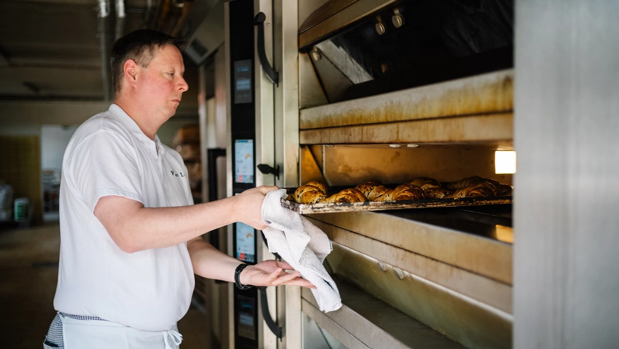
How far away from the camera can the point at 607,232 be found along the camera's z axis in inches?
38.1

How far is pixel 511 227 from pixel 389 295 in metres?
0.59

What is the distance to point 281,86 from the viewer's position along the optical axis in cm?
205

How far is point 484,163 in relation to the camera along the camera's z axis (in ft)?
7.01

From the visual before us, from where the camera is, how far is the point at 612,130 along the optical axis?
3.19 ft

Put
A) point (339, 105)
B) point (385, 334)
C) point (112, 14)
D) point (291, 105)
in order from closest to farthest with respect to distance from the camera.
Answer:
point (385, 334) → point (339, 105) → point (291, 105) → point (112, 14)

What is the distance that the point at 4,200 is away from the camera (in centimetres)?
1134

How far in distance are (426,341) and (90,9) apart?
509 cm

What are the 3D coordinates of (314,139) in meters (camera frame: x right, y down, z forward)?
(0.02, -0.14, 1.84)

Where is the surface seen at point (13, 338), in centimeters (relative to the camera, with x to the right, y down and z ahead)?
(-281, 156, 443)

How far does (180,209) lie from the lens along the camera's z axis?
135 cm

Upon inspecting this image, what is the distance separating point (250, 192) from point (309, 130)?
0.59 meters

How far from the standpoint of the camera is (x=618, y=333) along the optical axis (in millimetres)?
1006

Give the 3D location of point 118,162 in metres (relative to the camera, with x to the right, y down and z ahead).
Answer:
(-0.59, -0.04, 1.44)

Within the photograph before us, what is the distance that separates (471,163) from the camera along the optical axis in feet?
7.06

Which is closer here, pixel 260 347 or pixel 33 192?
pixel 260 347

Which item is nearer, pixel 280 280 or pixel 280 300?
pixel 280 280

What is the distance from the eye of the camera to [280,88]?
207 cm

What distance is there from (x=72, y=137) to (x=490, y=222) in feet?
4.40

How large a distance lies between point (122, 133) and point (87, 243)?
392 millimetres

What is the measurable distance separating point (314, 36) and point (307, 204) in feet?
2.70

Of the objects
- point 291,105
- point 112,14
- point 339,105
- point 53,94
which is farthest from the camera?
point 53,94

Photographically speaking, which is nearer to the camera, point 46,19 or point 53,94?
point 46,19
